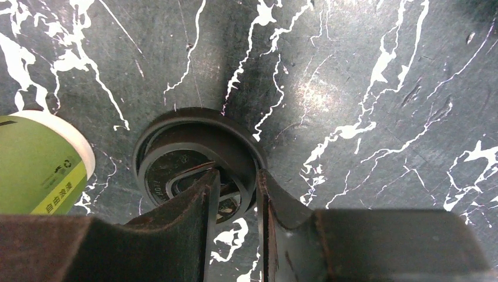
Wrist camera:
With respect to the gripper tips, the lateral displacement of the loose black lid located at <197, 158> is 2 cm to the left.
